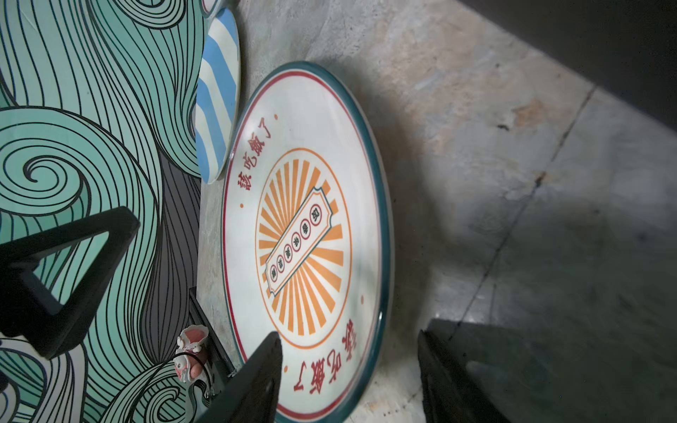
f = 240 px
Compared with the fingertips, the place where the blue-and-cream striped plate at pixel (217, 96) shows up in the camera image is higher.
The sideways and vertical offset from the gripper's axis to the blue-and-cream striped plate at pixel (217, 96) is 0.173 m left and 0.070 m up.
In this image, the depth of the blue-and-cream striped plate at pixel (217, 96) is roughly 0.323 m.
